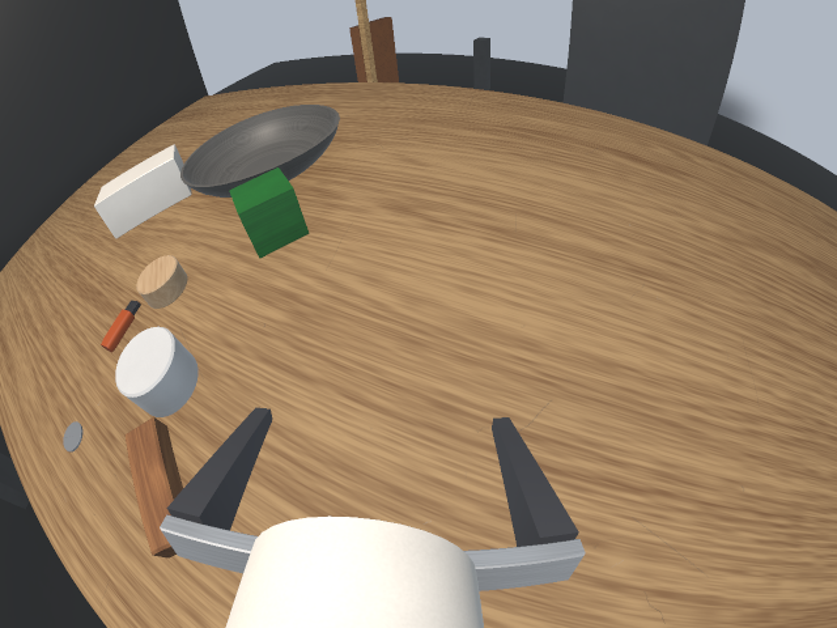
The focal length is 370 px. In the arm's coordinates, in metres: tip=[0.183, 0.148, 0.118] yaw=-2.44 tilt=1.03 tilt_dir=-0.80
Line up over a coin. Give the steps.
Coin: at (72, 437)
Going straight down, the gripper lands at: (393, 450)
Offset right in the picture ≈ -0.243 m
Offset up in the picture ≈ -0.018 m (measured parallel to the ground, though from here the point appears above the landing spot)
Picture right, in the arm's axes = (cos(yaw), sin(yaw)) = (cos(-2.44), sin(-2.44)) = (-0.764, -0.645)
Picture up, in the arm's axes = (-sin(yaw), cos(yaw)) = (0.645, -0.764)
Move = offset right * picture right + offset up * picture up = -0.243 * (-0.764, -0.645) + (-0.018) * (0.645, -0.764) = (0.174, 0.170) m
Goal = tip + move = (0.183, 0.148) + (0.174, 0.170) = (0.357, 0.318) m
Distance to move = sqrt(0.174^2 + 0.170^2) = 0.243 m
Lined up already (within 0.02 m)? 0.243 >= 0.02, so no
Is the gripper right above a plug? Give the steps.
Plug: at (120, 326)
Going straight down, the gripper lands at: (393, 450)
Offset right in the picture ≈ -0.226 m
Offset up in the picture ≈ 0.077 m
Picture right, in the arm's axes = (cos(yaw), sin(yaw)) = (cos(-2.44), sin(-2.44)) = (-0.764, -0.645)
Picture up, in the arm's axes = (-sin(yaw), cos(yaw)) = (0.645, -0.764)
Move = offset right * picture right + offset up * picture up = -0.226 * (-0.764, -0.645) + 0.077 * (0.645, -0.764) = (0.222, 0.087) m
Goal = tip + move = (0.183, 0.148) + (0.222, 0.087) = (0.405, 0.235) m
Distance to move = sqrt(0.222^2 + 0.087^2) = 0.238 m
Lined up (within 0.02 m)? 0.238 >= 0.02, so no
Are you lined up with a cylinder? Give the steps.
Cylinder: at (157, 372)
Going straight down, the gripper lands at: (393, 450)
Offset right in the picture ≈ -0.136 m
Offset up in the picture ≈ 0.026 m
Picture right, in the arm's axes = (cos(yaw), sin(yaw)) = (cos(-2.44), sin(-2.44)) = (-0.764, -0.645)
Picture up, in the arm's axes = (-sin(yaw), cos(yaw)) = (0.645, -0.764)
Move = offset right * picture right + offset up * picture up = -0.136 * (-0.764, -0.645) + 0.026 * (0.645, -0.764) = (0.121, 0.068) m
Goal = tip + move = (0.183, 0.148) + (0.121, 0.068) = (0.304, 0.216) m
Distance to move = sqrt(0.121^2 + 0.068^2) = 0.139 m
Lined up (within 0.02 m)? 0.139 >= 0.02, so no
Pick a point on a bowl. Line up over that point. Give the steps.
Bowl: at (260, 148)
Going straight down, the gripper lands at: (393, 450)
Offset right in the picture ≈ -0.178 m
Offset up in the picture ≈ 0.338 m
Picture right, in the arm's axes = (cos(yaw), sin(yaw)) = (cos(-2.44), sin(-2.44)) = (-0.764, -0.645)
Picture up, in the arm's axes = (-sin(yaw), cos(yaw)) = (0.645, -0.764)
Move = offset right * picture right + offset up * picture up = -0.178 * (-0.764, -0.645) + 0.338 * (0.645, -0.764) = (0.354, -0.143) m
Goal = tip + move = (0.183, 0.148) + (0.354, -0.143) = (0.537, 0.005) m
Distance to move = sqrt(0.354^2 + (-0.143)^2) = 0.382 m
Lined up already (within 0.02 m)? 0.382 >= 0.02, so no
